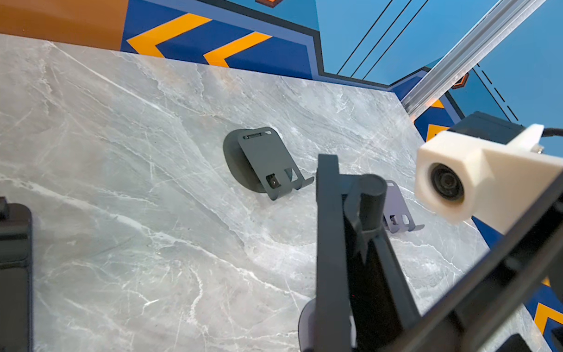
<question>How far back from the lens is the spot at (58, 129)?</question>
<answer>about 28.4cm</answer>
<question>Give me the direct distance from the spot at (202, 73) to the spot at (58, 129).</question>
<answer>about 16.4cm</answer>
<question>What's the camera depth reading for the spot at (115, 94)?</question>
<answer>about 32.7cm</answer>
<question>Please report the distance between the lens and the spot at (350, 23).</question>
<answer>about 45.1cm</answer>
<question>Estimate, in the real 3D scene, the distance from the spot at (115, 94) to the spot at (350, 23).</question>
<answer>about 31.5cm</answer>
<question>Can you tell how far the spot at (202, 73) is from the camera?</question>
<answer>about 40.0cm</answer>
